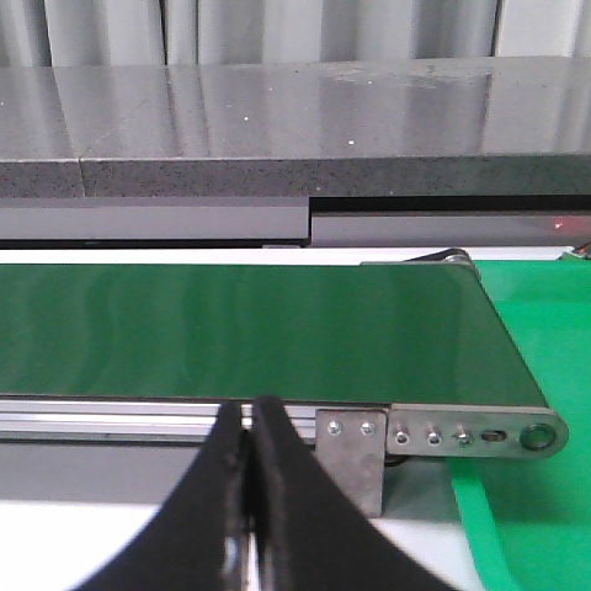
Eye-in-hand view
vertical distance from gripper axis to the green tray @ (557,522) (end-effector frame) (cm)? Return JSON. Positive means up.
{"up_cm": -15.3}
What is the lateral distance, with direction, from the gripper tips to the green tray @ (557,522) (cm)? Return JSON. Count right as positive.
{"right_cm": 15.5}
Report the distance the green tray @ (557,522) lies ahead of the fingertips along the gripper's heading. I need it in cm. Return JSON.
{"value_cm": 15.2}
